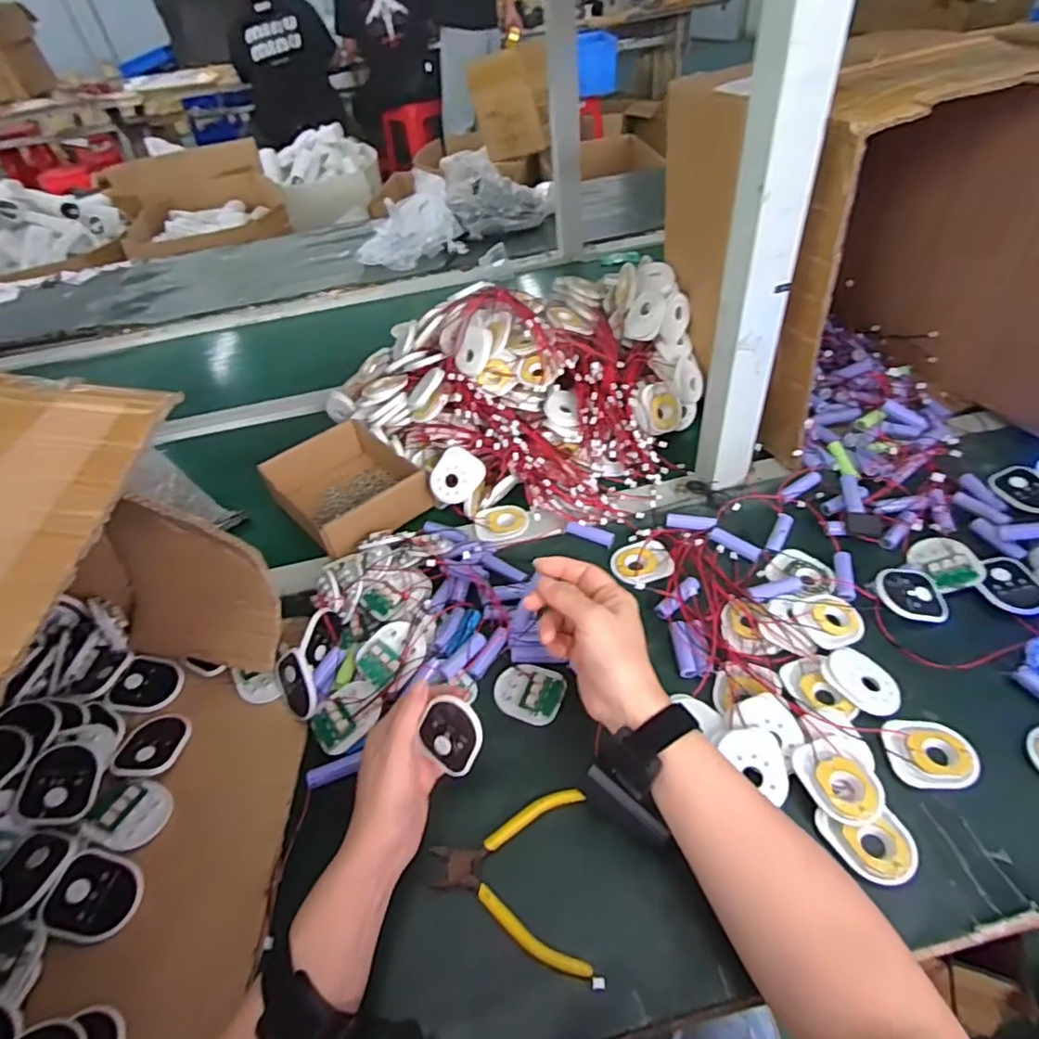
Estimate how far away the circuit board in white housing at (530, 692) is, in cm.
50.8
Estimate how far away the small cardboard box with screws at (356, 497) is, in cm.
71.4
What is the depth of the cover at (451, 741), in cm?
42.7
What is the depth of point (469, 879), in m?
0.405
